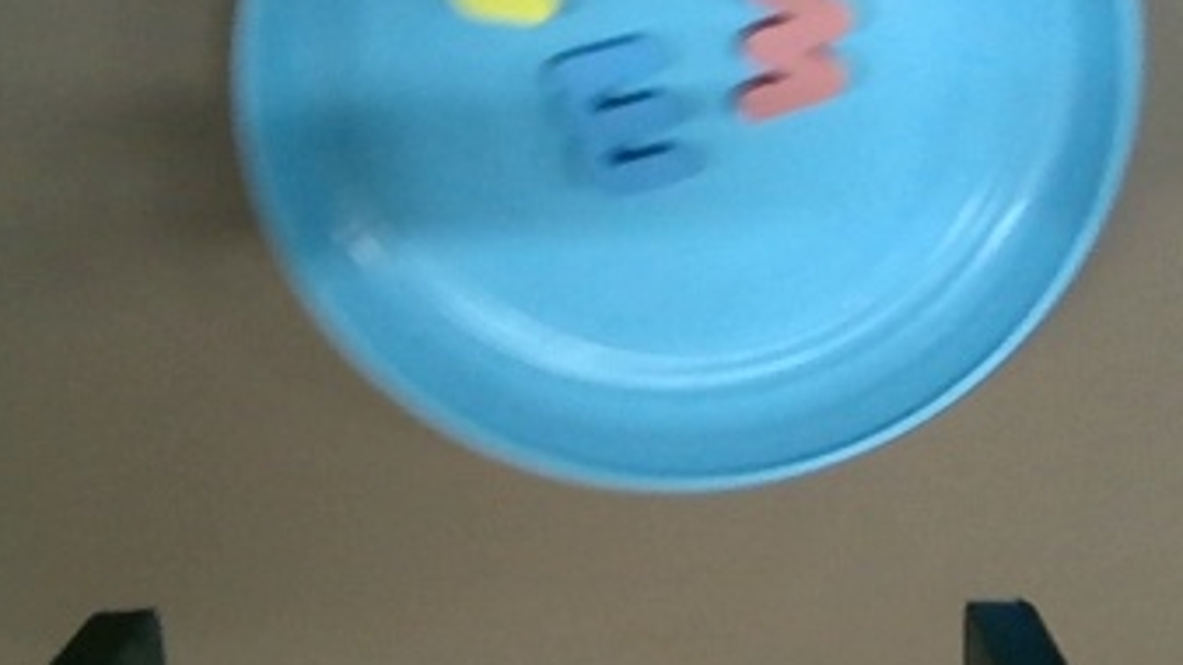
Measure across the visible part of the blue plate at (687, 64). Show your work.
Actual size ≈ 19.6 cm
Edges: (236, 61), (1139, 61)
Size in the image = 1139 - 236 = 903 px
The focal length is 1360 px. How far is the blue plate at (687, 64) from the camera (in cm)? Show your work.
Distance = focal length * actual size / size in the image = 1360 * 19.6 / 903 = 29.5 cm
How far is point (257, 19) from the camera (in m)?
0.29
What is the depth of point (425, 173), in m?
0.32
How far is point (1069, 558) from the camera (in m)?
0.37
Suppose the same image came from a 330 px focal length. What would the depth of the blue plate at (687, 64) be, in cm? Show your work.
Distance = focal length * actual size / size in the image = 330 * 19.6 / 903 = 7.2 cm
